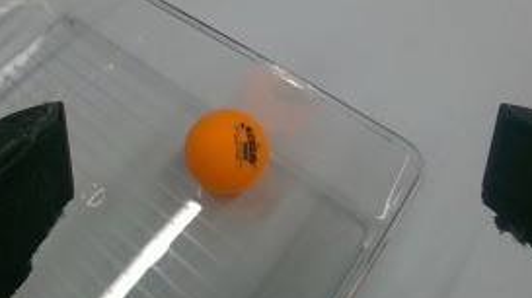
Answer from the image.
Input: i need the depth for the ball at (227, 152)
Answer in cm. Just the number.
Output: 19.0
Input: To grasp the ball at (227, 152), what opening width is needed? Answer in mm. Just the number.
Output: 39
